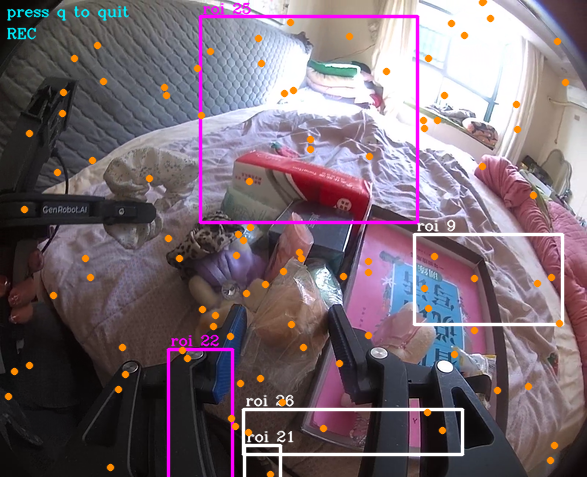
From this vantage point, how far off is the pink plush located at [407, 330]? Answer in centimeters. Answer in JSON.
{"answer_cm": 15.1}

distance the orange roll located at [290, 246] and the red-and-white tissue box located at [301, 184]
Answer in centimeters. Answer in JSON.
{"answer_cm": 11.1}

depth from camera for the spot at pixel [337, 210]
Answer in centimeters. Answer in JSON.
{"answer_cm": 24.9}

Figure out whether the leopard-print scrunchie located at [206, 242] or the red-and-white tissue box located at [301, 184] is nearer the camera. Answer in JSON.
{"answer": "leopard-print scrunchie"}

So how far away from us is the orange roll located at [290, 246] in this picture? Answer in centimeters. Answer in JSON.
{"answer_cm": 17.6}

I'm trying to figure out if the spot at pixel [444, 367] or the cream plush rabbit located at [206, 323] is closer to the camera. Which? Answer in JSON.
{"answer": "spot at pixel [444, 367]"}

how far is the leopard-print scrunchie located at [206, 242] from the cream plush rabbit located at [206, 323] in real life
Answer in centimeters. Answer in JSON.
{"answer_cm": 6.3}

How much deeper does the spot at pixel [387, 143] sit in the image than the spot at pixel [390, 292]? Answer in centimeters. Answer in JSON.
{"answer_cm": 45.8}

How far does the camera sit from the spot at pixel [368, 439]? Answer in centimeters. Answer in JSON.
{"answer_cm": 4.4}

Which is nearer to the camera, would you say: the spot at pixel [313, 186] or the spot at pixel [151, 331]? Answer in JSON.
{"answer": "spot at pixel [151, 331]"}

